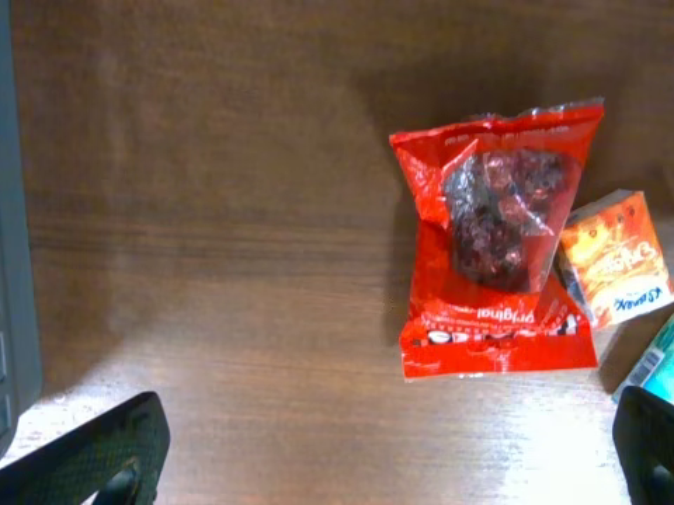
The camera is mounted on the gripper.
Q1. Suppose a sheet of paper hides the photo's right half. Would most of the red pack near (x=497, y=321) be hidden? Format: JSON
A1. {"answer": "yes"}

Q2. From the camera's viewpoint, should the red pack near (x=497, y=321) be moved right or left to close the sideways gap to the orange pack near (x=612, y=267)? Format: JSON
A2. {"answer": "right"}

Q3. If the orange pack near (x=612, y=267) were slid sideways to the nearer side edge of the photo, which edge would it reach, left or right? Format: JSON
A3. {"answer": "right"}

